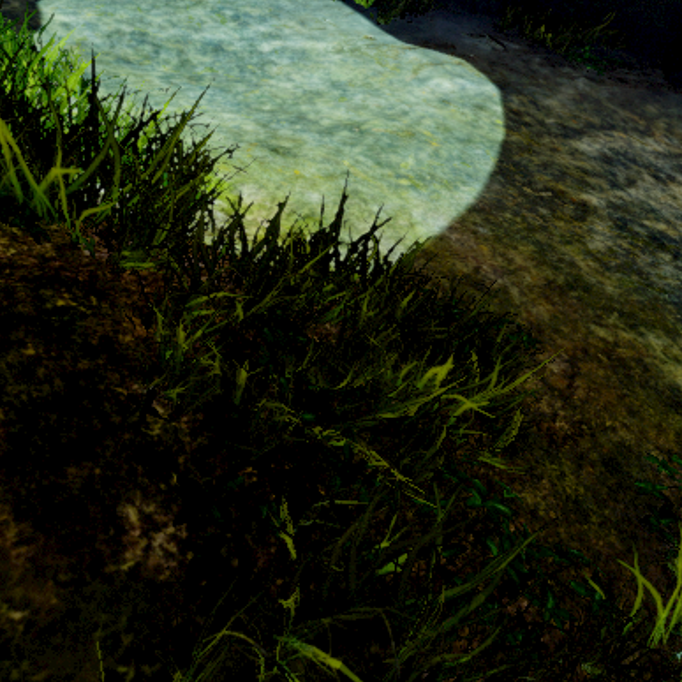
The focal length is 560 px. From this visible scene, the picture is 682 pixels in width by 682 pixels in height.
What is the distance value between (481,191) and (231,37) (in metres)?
3.05

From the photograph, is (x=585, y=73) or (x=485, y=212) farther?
(x=585, y=73)

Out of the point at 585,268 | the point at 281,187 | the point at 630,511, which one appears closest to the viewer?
the point at 630,511

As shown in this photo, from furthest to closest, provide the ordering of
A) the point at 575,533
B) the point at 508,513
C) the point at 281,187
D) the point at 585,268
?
the point at 585,268 → the point at 281,187 → the point at 575,533 → the point at 508,513

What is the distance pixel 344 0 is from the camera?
18.9 feet

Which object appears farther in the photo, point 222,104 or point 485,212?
point 222,104

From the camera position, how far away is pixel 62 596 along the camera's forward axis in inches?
37.1

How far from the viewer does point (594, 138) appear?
4630 millimetres

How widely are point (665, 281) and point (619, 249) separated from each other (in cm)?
29

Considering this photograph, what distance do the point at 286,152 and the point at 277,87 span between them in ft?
5.09

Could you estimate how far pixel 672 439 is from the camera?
232 cm

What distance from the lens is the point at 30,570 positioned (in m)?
0.94

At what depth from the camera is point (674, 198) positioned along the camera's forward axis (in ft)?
13.7

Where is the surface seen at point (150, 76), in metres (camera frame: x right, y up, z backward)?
(-1.47, 2.03, -4.17)

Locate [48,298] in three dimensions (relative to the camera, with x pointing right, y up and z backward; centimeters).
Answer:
(-73, 11, -134)

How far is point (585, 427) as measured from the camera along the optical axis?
7.22 ft

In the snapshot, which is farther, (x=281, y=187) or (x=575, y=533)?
(x=281, y=187)

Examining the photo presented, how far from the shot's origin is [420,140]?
12.5 ft

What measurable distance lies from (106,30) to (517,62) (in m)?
3.77

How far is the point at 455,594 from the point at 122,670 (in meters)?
0.70

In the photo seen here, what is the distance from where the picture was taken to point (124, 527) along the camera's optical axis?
1.09m

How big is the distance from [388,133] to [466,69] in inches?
74.8

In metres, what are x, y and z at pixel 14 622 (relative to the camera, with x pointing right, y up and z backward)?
(-0.53, -0.46, -0.88)
